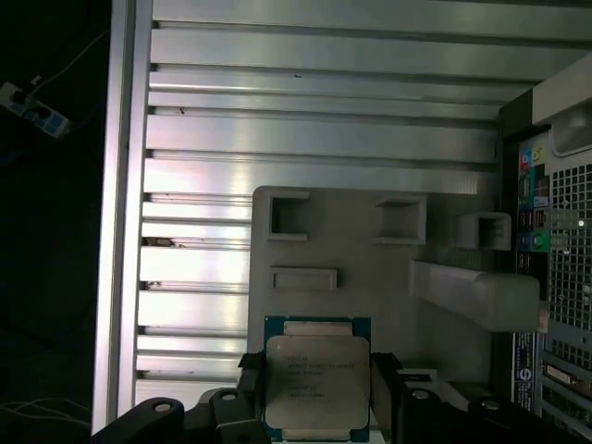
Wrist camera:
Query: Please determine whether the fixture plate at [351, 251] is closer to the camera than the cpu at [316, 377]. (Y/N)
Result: N
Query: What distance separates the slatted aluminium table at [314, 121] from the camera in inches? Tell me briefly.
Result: 13.1in or so.
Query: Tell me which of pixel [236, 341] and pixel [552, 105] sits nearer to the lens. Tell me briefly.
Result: Closer: pixel [552, 105]
